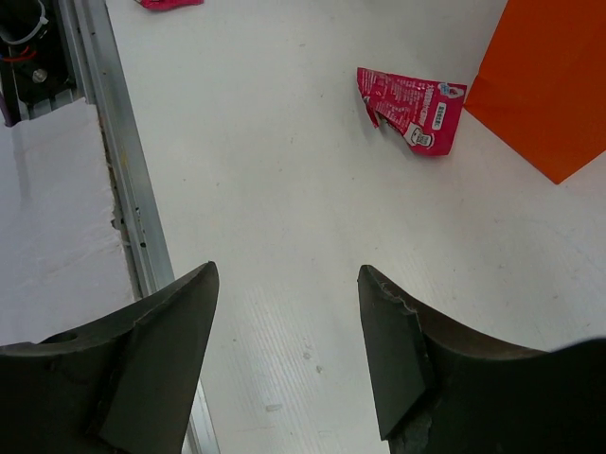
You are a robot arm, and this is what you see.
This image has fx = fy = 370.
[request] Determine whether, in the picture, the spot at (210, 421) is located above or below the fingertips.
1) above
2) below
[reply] 2
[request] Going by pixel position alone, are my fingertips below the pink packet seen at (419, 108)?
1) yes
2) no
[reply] 1
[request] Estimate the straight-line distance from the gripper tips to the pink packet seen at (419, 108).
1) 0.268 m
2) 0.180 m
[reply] 1
